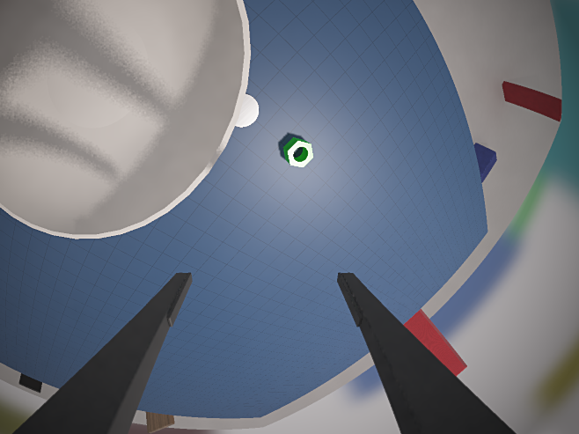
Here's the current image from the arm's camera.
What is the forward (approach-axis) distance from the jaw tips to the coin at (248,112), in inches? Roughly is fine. 3in.
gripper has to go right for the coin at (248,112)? No.
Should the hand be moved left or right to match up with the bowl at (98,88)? Left.
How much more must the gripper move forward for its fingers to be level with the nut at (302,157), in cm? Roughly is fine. 10cm.
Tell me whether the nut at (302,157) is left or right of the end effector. Right.
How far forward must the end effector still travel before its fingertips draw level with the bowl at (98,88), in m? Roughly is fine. 0.05m.
